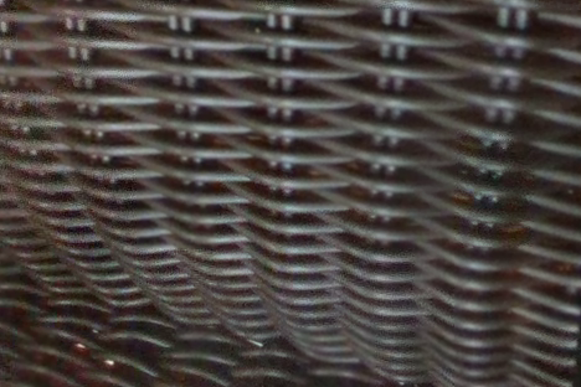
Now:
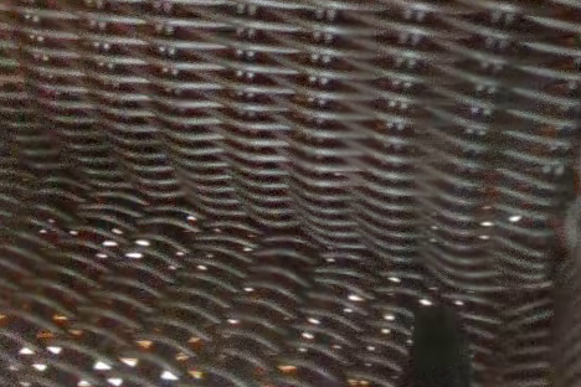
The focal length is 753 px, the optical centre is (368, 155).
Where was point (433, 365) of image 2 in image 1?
on the gripper
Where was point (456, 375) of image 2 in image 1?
on the gripper
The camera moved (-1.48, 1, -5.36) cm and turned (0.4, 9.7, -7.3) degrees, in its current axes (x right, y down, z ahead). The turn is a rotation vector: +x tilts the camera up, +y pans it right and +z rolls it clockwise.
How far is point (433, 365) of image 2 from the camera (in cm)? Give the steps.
Same point in image 1: it moves with the camera, so can't triangulate
Depth by eye ≈ 10.1 cm
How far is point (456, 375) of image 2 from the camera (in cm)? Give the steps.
Same point in image 1: it moves with the camera, so can't triangulate
Depth by eye ≈ 9.9 cm
